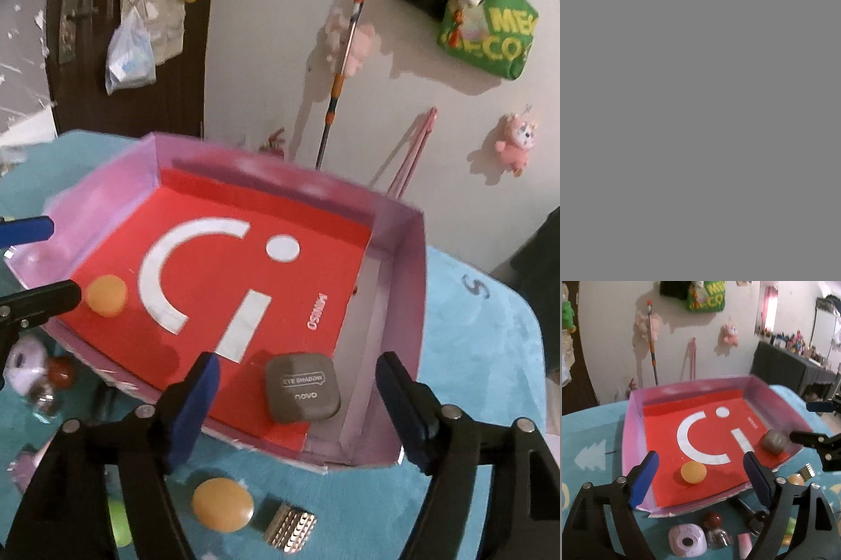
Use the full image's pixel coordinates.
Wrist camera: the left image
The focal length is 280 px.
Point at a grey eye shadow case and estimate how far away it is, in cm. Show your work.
Pixel: (301, 386)
Opposite edges: (265, 391), (338, 385)
Size in pixels = √((338 - 265)² + (391 - 385)²) = 73 px
Physical size ≈ 4.8 cm
Depth = focal length · physical size / size in pixels = 280 · 4.8 / 73 = 18.4 cm
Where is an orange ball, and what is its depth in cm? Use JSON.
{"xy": [105, 295], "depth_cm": 18.8}
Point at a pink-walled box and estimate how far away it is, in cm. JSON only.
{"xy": [401, 314], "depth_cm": 20.5}
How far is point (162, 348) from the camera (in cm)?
19.1
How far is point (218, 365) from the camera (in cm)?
11.1
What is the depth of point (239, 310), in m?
0.224
